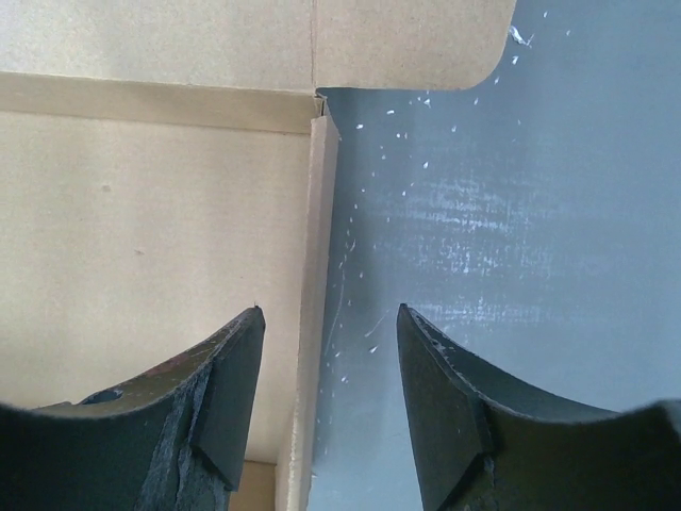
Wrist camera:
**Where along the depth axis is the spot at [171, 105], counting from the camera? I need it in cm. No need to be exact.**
17

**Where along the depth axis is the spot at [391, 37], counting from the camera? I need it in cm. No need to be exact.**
12

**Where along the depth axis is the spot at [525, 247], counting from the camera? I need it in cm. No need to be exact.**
21

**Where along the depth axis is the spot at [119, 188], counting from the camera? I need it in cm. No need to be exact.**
21

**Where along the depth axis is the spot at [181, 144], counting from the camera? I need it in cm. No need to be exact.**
20

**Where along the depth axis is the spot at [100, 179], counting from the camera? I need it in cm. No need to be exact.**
21

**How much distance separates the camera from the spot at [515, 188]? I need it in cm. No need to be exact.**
20

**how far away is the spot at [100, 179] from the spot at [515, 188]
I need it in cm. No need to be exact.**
20

